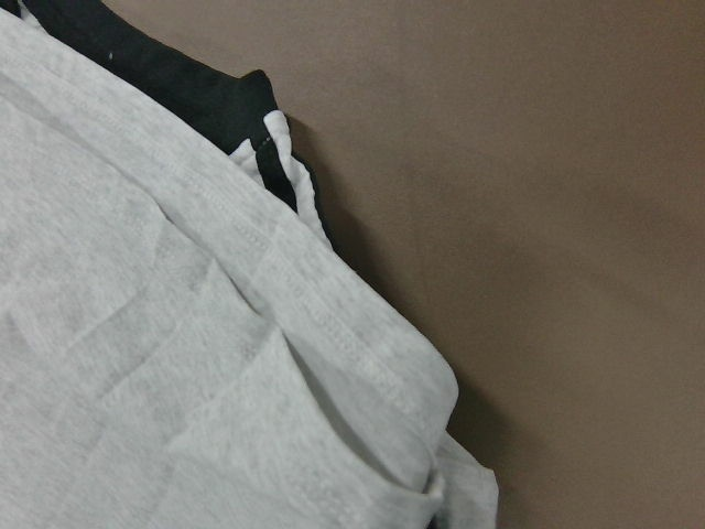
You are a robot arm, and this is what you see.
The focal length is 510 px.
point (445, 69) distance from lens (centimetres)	20
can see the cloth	yes
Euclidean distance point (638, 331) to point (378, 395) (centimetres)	10
